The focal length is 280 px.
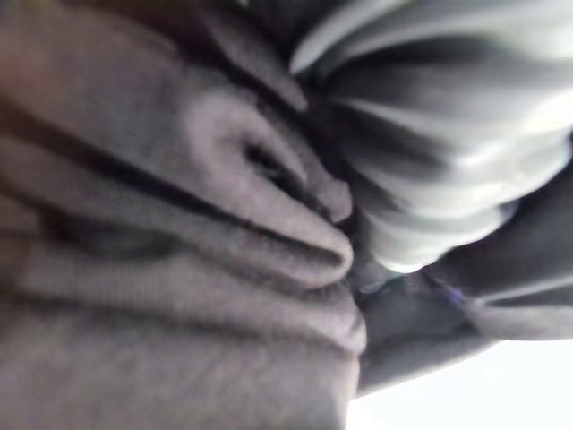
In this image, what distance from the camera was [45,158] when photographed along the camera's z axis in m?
0.05

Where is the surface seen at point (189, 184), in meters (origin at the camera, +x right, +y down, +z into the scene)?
(-0.023, -0.010, 0.061)

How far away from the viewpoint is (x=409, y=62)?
0.05 meters

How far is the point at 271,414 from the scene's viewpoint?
0.225 feet

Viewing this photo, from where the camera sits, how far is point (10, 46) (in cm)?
3.6

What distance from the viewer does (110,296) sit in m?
0.05

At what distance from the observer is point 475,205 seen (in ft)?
0.21

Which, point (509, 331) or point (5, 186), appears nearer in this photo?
point (5, 186)

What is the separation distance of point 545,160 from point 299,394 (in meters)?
0.07

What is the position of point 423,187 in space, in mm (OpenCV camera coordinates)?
(28, -10, 62)

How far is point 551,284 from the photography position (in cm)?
7.9

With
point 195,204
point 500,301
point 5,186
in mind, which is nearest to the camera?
point 5,186

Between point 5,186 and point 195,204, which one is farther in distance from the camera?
point 195,204

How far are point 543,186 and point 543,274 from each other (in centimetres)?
2.9

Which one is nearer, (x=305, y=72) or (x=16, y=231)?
(x=16, y=231)

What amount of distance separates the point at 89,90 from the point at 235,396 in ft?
0.22

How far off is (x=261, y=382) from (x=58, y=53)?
0.07 m

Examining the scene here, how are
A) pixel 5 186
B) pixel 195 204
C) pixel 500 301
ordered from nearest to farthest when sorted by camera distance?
1. pixel 5 186
2. pixel 195 204
3. pixel 500 301

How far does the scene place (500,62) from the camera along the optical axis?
44mm

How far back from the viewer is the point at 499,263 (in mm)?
90

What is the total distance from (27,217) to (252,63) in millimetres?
52

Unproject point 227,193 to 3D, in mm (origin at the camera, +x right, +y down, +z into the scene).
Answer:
(-15, -9, 64)

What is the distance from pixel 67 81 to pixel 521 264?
4.56 inches
